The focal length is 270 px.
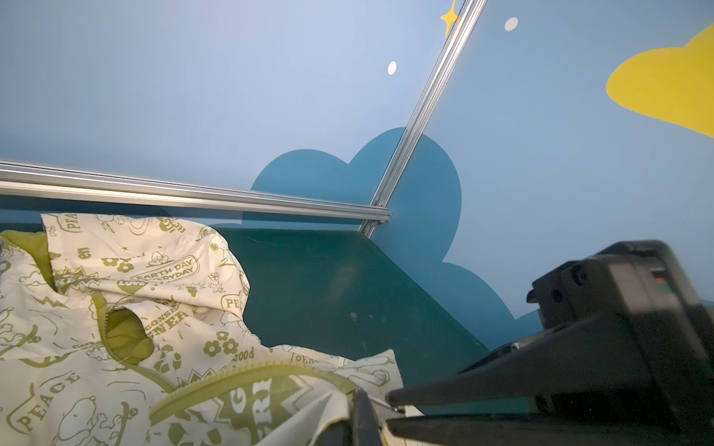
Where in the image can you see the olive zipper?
(240, 375)

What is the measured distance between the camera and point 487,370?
0.086m

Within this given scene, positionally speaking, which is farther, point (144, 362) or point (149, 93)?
point (149, 93)

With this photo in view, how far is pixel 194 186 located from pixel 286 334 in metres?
0.282

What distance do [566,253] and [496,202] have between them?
0.174m

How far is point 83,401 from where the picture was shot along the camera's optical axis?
0.604 ft

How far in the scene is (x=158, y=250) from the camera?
35.1 cm

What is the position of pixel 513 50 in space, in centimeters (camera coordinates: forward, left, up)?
(66.2, -35.1, 35.9)

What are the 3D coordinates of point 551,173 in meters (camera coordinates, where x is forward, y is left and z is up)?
(0.602, -0.415, 0.093)

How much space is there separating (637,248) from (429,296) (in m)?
0.630

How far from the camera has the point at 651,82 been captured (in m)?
0.526

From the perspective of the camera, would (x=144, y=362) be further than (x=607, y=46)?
No

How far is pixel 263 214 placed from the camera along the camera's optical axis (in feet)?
1.936

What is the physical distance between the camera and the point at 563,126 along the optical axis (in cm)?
59.6

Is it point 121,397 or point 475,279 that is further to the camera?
point 475,279

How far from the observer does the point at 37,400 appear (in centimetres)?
17.6

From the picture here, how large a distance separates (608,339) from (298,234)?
604mm

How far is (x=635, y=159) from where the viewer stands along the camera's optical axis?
0.528 metres
